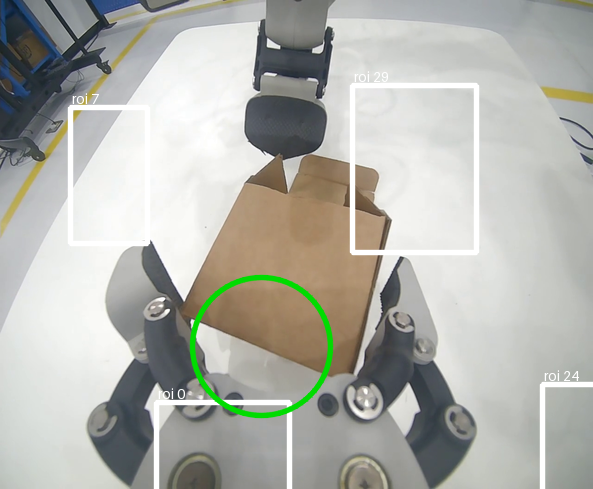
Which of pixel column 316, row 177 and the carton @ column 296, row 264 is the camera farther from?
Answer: pixel column 316, row 177
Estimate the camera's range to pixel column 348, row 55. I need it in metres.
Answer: 0.311
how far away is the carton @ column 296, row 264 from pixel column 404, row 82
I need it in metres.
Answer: 0.325
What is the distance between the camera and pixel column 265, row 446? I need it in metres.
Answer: 0.051
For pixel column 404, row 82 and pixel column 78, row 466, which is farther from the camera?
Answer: pixel column 404, row 82
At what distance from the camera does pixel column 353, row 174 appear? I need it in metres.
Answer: 0.208
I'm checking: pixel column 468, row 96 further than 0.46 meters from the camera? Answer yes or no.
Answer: no
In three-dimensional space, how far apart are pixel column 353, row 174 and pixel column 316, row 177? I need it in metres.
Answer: 0.034
